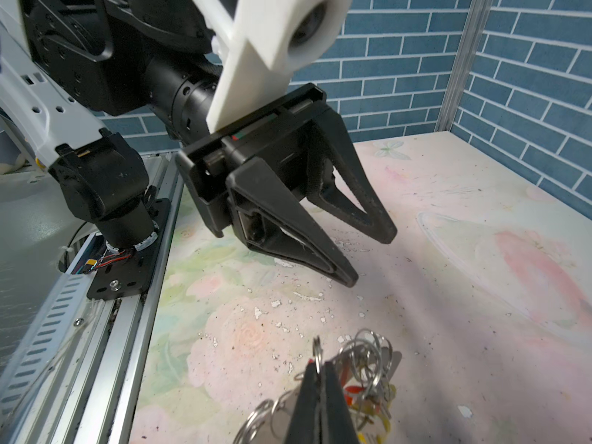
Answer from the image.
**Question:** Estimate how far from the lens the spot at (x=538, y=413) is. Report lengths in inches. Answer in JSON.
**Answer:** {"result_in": 8.3}

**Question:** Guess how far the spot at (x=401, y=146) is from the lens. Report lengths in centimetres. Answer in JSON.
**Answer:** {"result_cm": 63.3}

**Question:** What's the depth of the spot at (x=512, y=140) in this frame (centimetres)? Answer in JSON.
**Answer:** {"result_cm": 55.0}

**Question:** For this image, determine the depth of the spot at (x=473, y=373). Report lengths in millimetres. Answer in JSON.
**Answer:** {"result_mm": 240}

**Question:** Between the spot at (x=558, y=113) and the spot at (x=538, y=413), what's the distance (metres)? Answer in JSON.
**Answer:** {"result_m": 0.528}

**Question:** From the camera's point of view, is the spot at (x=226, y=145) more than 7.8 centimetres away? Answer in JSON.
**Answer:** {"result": true}

